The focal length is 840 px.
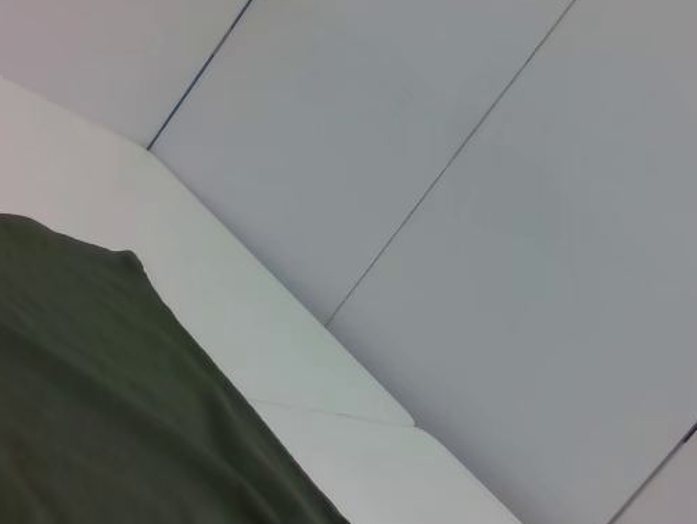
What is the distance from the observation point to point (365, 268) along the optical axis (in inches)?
39.59

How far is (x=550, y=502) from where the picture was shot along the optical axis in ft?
2.798

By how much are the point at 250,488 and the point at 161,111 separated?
78.9 cm

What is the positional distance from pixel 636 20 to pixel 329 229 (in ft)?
1.352

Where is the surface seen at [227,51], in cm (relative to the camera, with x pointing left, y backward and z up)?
(16.1, -114.3, 28.1)

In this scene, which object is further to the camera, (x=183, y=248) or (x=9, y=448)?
(x=183, y=248)

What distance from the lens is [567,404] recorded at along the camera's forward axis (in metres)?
0.863

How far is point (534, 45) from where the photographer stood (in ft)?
3.078

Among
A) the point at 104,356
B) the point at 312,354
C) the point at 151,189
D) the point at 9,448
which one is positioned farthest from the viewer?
the point at 151,189

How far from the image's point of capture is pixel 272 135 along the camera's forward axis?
43.09 inches

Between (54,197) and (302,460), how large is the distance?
13.01 inches

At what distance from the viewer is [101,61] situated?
1056mm

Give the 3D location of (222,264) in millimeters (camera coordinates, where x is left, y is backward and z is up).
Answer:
(137, -919, -2)

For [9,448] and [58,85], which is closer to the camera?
[9,448]

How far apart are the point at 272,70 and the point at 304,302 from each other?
310 millimetres

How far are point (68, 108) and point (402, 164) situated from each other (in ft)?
1.387

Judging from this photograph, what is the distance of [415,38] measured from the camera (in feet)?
3.311

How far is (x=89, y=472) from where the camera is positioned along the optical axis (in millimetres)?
401

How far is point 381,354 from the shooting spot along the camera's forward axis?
3.199 feet

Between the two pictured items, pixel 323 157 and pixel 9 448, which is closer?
pixel 9 448

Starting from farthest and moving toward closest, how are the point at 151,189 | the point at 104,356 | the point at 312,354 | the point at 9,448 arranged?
the point at 151,189 > the point at 312,354 > the point at 104,356 > the point at 9,448

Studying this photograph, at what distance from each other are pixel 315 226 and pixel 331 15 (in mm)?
266

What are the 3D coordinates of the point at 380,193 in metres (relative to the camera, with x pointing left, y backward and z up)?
(-0.038, -1.009, 0.082)
